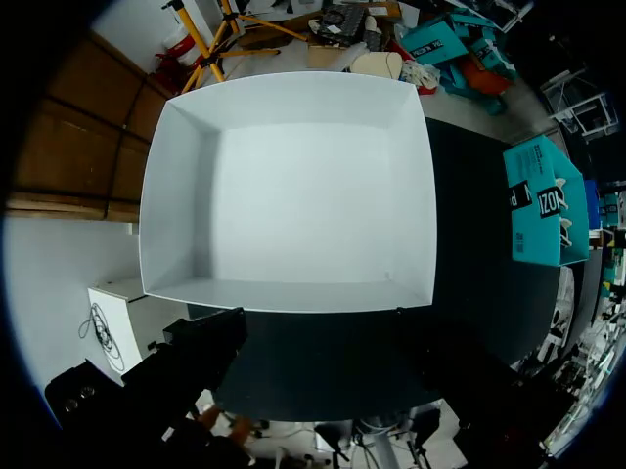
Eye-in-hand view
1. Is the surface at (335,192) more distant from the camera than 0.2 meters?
yes
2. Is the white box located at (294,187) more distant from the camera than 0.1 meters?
yes
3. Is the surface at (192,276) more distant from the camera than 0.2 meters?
yes
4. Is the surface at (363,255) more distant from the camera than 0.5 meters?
no
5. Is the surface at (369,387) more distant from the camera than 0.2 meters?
yes
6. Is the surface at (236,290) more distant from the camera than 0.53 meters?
no
